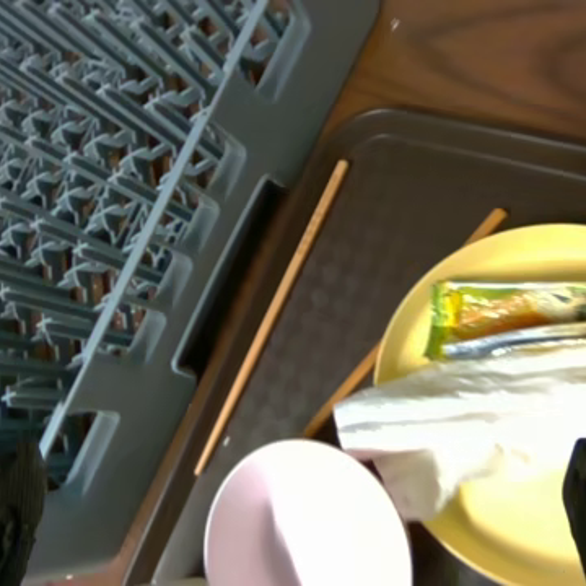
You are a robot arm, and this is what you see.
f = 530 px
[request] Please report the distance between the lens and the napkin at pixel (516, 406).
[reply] 27.9cm.
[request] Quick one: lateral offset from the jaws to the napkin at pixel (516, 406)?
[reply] 11.5cm to the right.
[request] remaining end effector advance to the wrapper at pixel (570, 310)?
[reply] 17.1cm.
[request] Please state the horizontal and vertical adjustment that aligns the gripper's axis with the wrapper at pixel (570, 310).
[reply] 13.9cm to the right, 5.0cm down.
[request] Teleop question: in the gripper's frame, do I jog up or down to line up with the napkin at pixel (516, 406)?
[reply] Down.
